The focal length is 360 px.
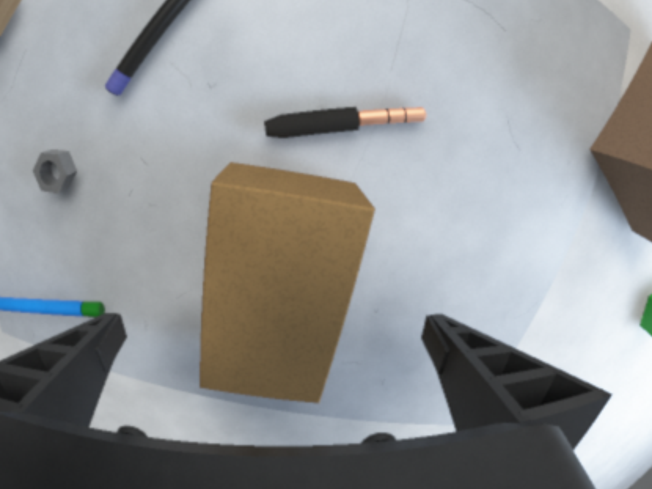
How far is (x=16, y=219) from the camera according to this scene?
14.5 centimetres

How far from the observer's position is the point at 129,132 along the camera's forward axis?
0.454 ft

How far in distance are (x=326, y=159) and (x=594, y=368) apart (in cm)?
28.8

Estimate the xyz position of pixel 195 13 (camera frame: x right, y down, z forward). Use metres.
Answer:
(-0.053, -0.098, 0.122)

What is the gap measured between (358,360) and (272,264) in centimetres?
10.3

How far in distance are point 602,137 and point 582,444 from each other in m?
0.35

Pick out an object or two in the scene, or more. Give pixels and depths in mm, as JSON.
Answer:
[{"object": "box", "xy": [278, 279], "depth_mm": 127}, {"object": "nut", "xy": [46, 170], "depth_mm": 134}, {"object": "plug", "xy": [336, 120], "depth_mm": 137}, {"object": "pen", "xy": [175, 7], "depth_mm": 113}]

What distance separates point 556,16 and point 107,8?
0.715 ft

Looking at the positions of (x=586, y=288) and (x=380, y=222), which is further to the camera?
(x=586, y=288)

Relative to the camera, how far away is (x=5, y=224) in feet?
0.47

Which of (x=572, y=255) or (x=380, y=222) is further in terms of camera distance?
(x=572, y=255)

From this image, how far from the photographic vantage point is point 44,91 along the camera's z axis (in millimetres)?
123

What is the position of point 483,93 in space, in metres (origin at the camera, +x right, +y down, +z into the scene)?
(0.075, -0.070, 0.147)

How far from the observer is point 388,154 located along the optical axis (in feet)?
0.51

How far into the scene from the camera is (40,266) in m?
0.16

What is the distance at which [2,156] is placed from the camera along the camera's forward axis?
0.428 feet

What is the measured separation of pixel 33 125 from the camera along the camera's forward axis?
0.13 metres
